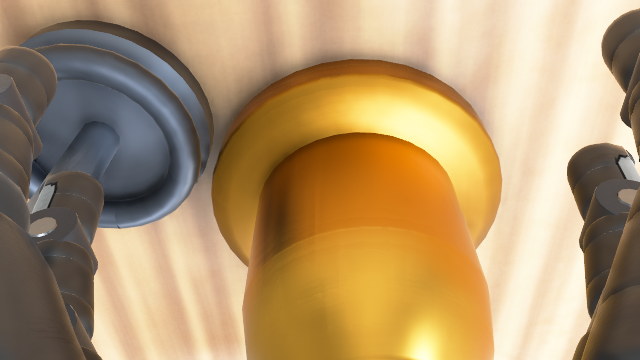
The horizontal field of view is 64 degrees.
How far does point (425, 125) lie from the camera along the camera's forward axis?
0.250 metres

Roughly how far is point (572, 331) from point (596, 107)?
0.195m

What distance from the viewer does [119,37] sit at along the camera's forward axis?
0.238 m

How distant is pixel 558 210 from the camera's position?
316mm

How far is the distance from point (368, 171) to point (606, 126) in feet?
0.485

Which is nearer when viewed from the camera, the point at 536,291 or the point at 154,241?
the point at 154,241

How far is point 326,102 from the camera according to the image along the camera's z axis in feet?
0.801

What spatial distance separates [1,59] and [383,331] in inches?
5.35

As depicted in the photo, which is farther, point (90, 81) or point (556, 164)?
point (556, 164)

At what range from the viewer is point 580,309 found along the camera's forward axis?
1.218 feet

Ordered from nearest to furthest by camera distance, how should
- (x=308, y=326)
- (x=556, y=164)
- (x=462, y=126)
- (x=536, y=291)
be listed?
1. (x=308, y=326)
2. (x=462, y=126)
3. (x=556, y=164)
4. (x=536, y=291)

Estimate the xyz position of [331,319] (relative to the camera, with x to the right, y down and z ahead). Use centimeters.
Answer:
(0.4, 4.9, 17.9)

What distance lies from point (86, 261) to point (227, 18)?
157 millimetres

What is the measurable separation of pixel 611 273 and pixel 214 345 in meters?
0.373

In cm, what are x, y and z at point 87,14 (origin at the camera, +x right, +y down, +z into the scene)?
(-11.1, -7.9, 24.4)

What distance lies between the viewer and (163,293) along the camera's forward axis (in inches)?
14.22

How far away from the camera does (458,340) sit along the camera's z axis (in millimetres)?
183

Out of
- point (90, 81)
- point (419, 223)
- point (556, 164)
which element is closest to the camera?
point (419, 223)

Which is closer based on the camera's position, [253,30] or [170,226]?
[253,30]

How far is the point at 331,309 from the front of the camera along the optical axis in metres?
0.179

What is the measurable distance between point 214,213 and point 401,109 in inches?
4.81

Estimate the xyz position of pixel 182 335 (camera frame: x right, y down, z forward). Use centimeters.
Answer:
(-10.5, 11.8, 39.0)

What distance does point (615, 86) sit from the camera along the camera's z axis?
266mm
